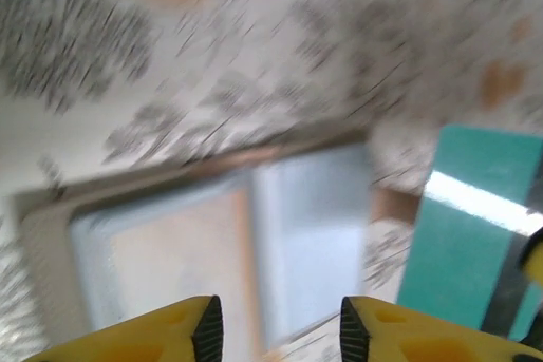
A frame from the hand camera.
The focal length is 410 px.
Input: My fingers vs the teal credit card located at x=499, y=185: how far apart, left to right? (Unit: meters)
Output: 0.078m right, more or less.
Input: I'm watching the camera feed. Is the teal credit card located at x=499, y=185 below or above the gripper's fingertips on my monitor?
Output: In the picture, the teal credit card located at x=499, y=185 is above the gripper's fingertips.
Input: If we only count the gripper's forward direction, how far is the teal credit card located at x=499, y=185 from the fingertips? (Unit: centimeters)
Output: Around 5.9cm forward.
